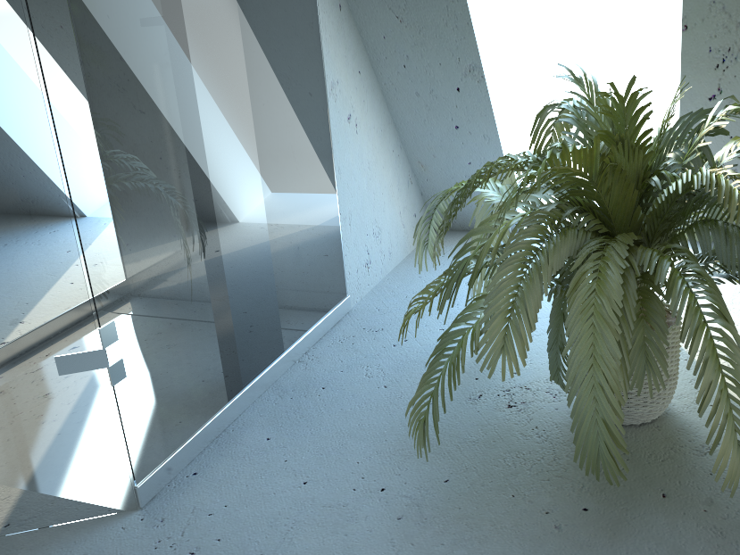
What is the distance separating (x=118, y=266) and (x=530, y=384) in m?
1.19

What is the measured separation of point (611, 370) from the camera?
1.58 meters

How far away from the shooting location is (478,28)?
2762 millimetres

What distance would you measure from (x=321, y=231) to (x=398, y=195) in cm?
73

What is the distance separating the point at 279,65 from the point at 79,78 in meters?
0.83

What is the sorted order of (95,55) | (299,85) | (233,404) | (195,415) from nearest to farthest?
1. (95,55)
2. (195,415)
3. (233,404)
4. (299,85)

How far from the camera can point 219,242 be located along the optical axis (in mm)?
2108

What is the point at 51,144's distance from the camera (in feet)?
5.14

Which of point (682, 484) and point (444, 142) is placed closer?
point (682, 484)

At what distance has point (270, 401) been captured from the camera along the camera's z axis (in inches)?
91.0

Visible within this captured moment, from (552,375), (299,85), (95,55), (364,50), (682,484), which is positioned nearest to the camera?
(95,55)

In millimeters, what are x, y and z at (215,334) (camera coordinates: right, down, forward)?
(-412, 151, 2115)

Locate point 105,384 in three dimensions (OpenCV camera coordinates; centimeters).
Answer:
(-58, 24, 175)

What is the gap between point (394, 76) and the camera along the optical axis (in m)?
2.99

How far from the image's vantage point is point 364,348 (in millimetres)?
2596

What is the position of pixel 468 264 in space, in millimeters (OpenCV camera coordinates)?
(226, -30, 1816)

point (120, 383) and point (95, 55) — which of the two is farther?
point (120, 383)

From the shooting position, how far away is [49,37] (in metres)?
1.54

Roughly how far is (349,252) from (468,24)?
2.91 feet

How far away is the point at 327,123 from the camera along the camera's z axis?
266cm

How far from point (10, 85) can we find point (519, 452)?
1.39m

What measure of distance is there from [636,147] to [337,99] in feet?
4.11

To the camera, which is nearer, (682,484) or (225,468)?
(682,484)
